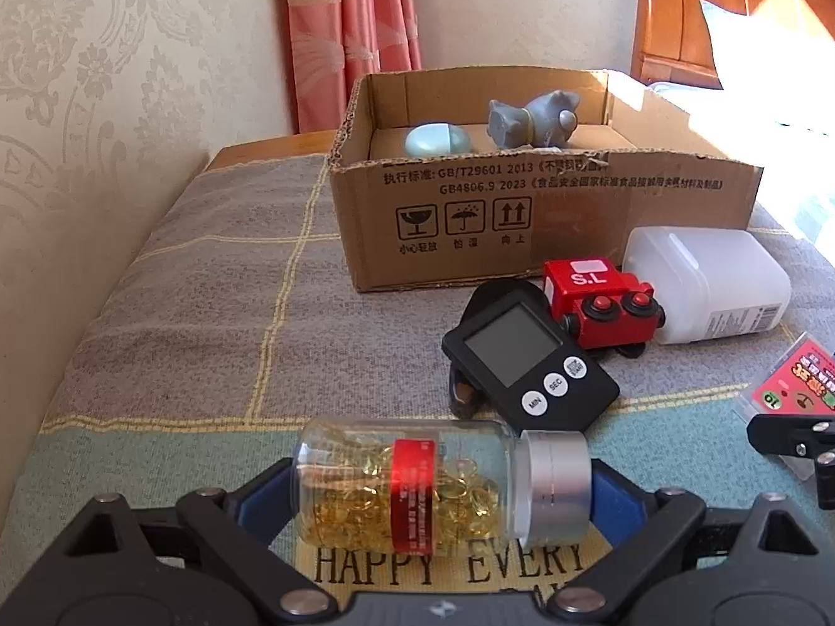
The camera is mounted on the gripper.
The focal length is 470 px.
Vertical direction in the photo, the cardboard box seen at <446, 219> to the grey toy animal: up.
Vertical direction of the grey toy animal from the black digital timer in the frame: up
Moving the red gadget over to the cardboard box seen at <446, 219> requires a horizontal shift in the frame to the left.
If the robot picked up the white plastic bottle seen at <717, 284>, it would carry it to the grey toy animal by moving it to the left in the frame.
Relative to the black digital timer seen at <508, 349>, the red gadget seen at <599, 304> is, in the camera's directions, 1.7 inches right, 0.8 inches up and 0.1 inches forward.
Compared with the red gadget, the grey toy animal is, in distance from the camera, farther.
